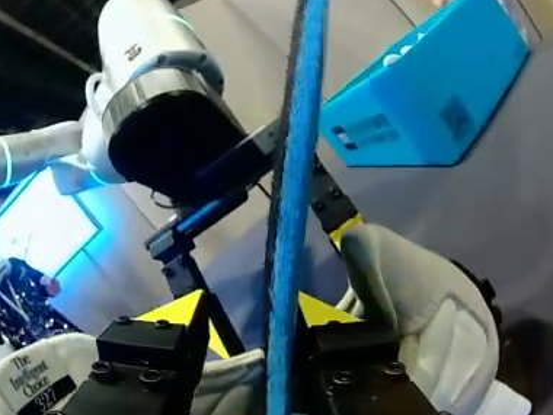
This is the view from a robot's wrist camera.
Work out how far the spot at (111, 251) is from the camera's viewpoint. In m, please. 1.810 metres
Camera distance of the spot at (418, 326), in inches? 3.4 inches
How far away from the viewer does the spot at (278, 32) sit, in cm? 169.3 centimetres
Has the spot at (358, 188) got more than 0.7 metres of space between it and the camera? Nope
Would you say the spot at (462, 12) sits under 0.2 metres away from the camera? Nope
